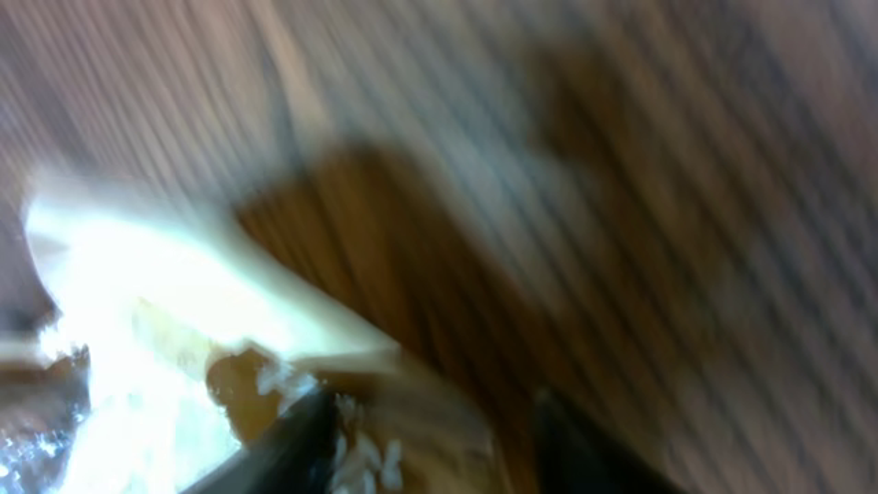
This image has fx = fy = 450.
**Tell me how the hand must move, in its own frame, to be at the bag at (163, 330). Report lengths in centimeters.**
7.2 cm left / 0.2 cm up / 2.5 cm forward

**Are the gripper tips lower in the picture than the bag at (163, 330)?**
yes

